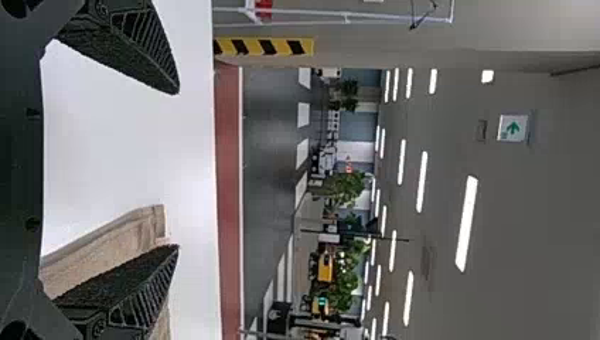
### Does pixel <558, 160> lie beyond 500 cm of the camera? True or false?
false

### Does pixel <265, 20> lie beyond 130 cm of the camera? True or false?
true

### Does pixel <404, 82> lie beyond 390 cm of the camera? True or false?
true

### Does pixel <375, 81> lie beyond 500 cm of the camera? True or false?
true

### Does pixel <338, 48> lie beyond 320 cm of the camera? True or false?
false

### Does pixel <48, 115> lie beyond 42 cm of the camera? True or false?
false

